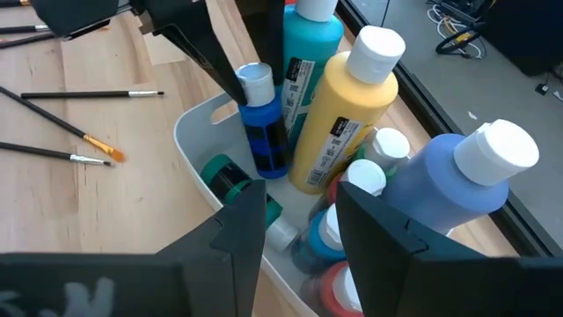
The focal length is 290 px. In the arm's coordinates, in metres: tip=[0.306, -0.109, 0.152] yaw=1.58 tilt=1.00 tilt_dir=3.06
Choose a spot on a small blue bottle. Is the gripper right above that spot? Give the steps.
Small blue bottle: at (263, 132)
Spot straight below the gripper: (273, 278)
Offset right in the picture ≈ -0.013 m
Offset up in the picture ≈ 0.099 m
Picture right, in the arm's axes = (cos(yaw), sin(yaw)) = (cos(1.58), sin(1.58)) = (-0.009, 1.000)
Picture up, in the arm's axes = (-sin(yaw), cos(yaw)) = (-1.000, -0.009)
Move = offset right × picture right + offset up × picture up = -0.013 × (-0.009, 1.000) + 0.099 × (-1.000, -0.009) = (-0.099, -0.014) m
New position = tip + move = (0.306, -0.109) + (-0.099, -0.014) = (0.207, -0.123) m
Distance to move = √((-0.099)² + (-0.014)²) = 0.100 m
Lined up (within 0.02 m)? 0.100 ≥ 0.02, so no
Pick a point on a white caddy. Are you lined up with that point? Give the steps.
White caddy: at (190, 132)
Spot straight below the gripper: (273, 278)
Offset right in the picture ≈ -0.071 m
Offset up in the picture ≈ 0.105 m
Picture right, in the arm's axes = (cos(yaw), sin(yaw)) = (cos(1.58), sin(1.58)) = (-0.009, 1.000)
Picture up, in the arm's axes = (-sin(yaw), cos(yaw)) = (-1.000, -0.009)
Move = offset right × picture right + offset up × picture up = -0.071 × (-0.009, 1.000) + 0.105 × (-1.000, -0.009) = (-0.104, -0.072) m
New position = tip + move = (0.306, -0.109) + (-0.104, -0.072) = (0.202, -0.181) m
Distance to move = √((-0.104)² + (-0.072)²) = 0.126 m
Lined up (within 0.02 m)? 0.126 ≥ 0.02, so no
